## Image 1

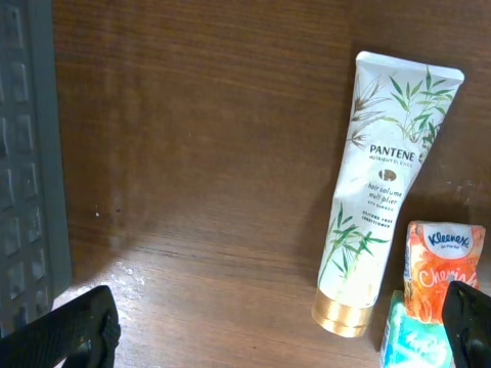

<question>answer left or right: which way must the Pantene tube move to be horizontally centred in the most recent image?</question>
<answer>Left.</answer>
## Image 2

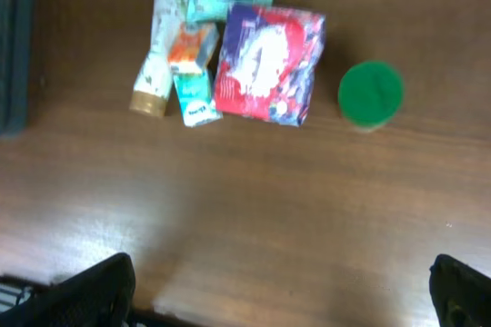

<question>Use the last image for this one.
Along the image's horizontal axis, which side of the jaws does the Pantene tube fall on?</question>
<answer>Left.</answer>
